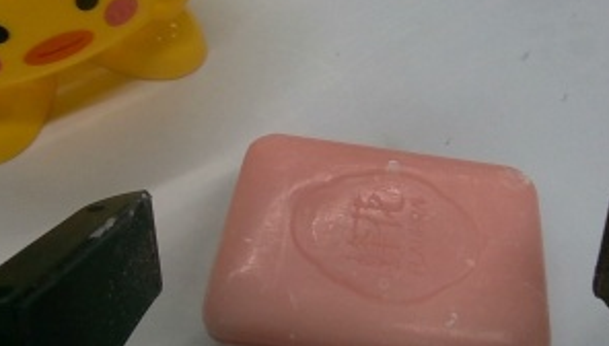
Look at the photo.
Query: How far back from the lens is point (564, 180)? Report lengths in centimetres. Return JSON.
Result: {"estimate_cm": 14.1}
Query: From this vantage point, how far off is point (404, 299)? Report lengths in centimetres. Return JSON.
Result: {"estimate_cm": 9.2}
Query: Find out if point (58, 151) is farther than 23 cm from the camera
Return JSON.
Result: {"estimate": false}
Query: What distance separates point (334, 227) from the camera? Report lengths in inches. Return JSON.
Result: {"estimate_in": 4.0}
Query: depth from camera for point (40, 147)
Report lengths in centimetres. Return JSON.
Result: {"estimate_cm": 14.5}
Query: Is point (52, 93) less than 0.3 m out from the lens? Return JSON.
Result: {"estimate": true}
